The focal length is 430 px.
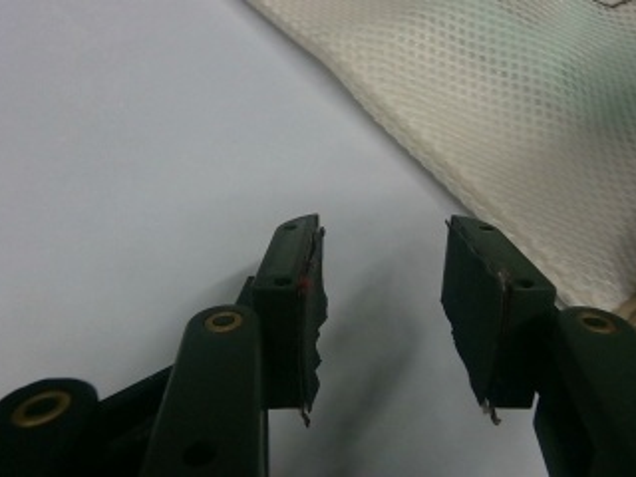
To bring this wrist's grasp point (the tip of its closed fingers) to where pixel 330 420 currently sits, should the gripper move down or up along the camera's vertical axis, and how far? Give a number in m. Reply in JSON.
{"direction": "down", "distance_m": 0.044}

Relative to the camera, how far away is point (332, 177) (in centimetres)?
14.9

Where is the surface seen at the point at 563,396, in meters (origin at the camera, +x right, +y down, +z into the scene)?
(0.036, 0.023, 0.061)

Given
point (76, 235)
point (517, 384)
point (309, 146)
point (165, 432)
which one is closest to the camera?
point (165, 432)

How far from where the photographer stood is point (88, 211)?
140mm

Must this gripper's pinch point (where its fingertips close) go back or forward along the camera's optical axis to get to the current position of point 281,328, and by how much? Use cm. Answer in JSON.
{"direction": "back", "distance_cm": 3.5}

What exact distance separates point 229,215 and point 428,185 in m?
0.07

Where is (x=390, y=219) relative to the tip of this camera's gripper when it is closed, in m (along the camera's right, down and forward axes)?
(0.007, -0.008, 0.030)

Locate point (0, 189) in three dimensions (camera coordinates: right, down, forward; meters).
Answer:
(-0.101, -0.016, 0.143)

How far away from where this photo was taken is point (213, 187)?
145 millimetres

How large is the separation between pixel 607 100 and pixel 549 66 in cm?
2.7

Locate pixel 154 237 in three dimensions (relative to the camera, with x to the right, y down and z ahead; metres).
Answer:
(-0.050, 0.000, 0.135)

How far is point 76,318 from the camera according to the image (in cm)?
12.2

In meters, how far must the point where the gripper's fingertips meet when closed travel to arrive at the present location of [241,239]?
0.05

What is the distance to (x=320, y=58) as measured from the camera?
17.2cm

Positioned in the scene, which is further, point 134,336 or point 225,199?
point 225,199

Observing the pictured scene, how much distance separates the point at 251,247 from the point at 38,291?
0.06 m

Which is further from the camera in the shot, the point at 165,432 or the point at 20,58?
the point at 20,58

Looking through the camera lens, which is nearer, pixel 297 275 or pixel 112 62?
pixel 297 275

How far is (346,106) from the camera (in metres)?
0.17

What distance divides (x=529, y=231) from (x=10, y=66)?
199mm

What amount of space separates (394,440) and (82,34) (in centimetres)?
19.2

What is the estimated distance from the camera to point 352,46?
165 millimetres

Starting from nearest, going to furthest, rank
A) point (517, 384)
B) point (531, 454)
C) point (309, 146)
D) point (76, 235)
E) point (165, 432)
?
point (165, 432) < point (517, 384) < point (531, 454) < point (76, 235) < point (309, 146)

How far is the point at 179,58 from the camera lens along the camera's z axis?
176 millimetres

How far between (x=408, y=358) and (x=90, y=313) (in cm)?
8.9

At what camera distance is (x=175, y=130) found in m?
0.16
